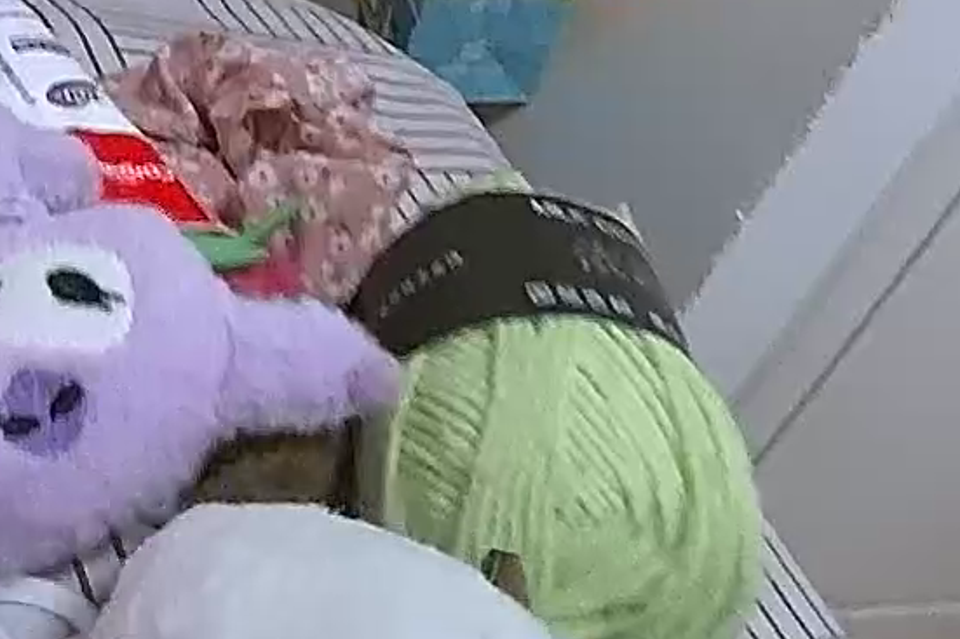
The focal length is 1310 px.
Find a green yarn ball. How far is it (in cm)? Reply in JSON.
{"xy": [579, 446], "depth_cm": 23.3}
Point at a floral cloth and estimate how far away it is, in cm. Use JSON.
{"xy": [260, 124], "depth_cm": 31.0}
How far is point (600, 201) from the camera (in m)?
0.80
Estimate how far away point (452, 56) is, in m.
0.82
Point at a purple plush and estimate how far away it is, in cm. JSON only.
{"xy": [37, 390], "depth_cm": 21.4}
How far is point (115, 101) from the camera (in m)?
0.34
